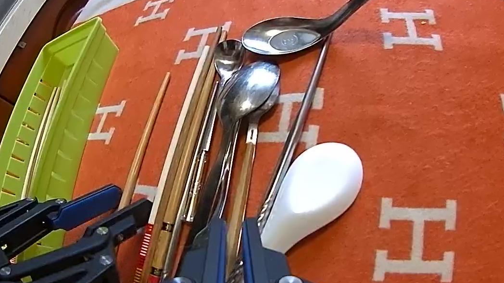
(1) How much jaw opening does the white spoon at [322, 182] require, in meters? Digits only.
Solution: 0.036
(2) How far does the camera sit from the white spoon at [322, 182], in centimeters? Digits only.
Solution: 14.8
